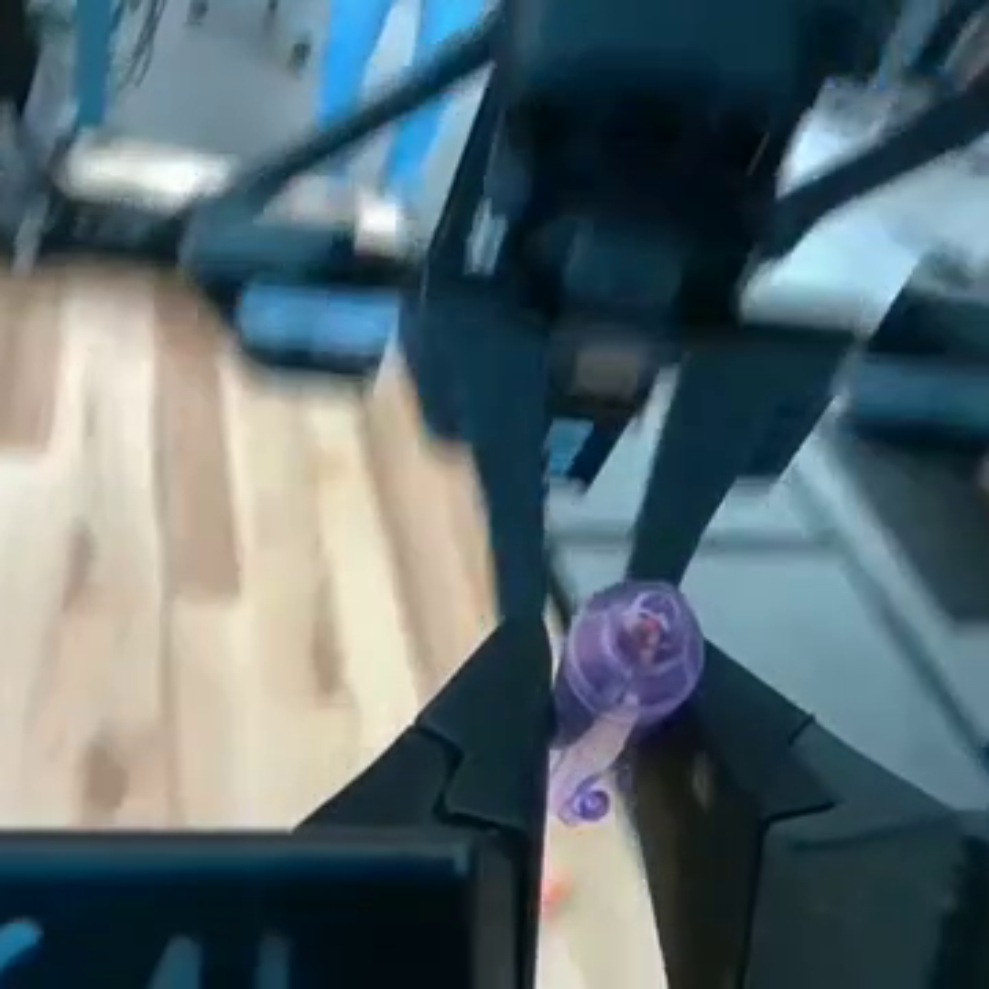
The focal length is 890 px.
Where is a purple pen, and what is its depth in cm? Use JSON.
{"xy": [630, 657], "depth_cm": 8.4}
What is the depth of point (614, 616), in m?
0.086
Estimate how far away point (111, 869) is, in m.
0.035
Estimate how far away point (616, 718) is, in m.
0.086
